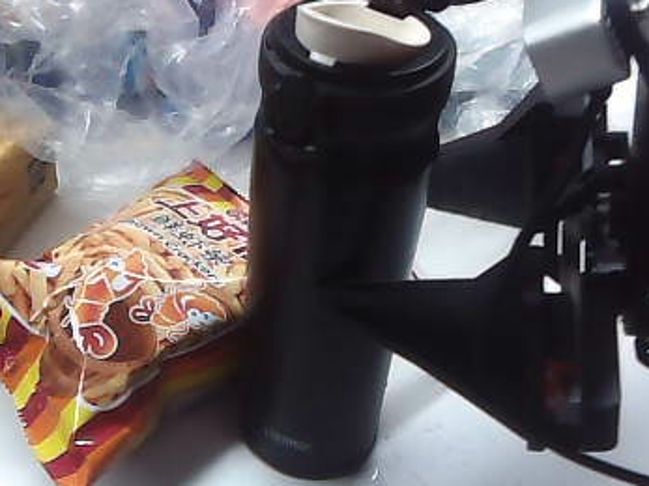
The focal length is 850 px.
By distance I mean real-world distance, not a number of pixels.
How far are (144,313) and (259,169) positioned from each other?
0.335 ft

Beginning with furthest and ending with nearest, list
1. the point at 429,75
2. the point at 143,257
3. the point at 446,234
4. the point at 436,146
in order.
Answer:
the point at 446,234
the point at 143,257
the point at 436,146
the point at 429,75

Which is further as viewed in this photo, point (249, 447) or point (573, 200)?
point (249, 447)

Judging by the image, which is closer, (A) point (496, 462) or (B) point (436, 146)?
(B) point (436, 146)

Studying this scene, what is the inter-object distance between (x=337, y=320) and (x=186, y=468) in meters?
0.118

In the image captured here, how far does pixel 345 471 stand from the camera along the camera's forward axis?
382 millimetres

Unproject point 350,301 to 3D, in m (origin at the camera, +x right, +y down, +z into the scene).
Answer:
(0.009, 0.021, 0.302)

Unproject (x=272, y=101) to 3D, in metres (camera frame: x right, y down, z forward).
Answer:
(-0.016, -0.045, 0.265)

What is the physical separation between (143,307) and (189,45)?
155 millimetres

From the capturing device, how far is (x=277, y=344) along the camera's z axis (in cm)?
33.3

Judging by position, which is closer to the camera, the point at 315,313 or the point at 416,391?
the point at 315,313

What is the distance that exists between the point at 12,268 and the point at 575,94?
24.7 centimetres

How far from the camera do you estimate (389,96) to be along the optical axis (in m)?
0.250

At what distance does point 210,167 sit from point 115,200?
0.066 meters

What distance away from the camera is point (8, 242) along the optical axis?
17.93 inches

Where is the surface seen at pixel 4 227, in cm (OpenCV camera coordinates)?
(-17.3, -0.8, 44.7)

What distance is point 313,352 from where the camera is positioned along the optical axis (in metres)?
0.329

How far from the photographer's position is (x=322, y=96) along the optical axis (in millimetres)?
252

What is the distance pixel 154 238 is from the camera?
399 millimetres

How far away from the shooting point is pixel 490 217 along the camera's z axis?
37.2 centimetres

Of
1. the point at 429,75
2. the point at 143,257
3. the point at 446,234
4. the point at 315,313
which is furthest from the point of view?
the point at 446,234

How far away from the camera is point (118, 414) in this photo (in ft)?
1.104
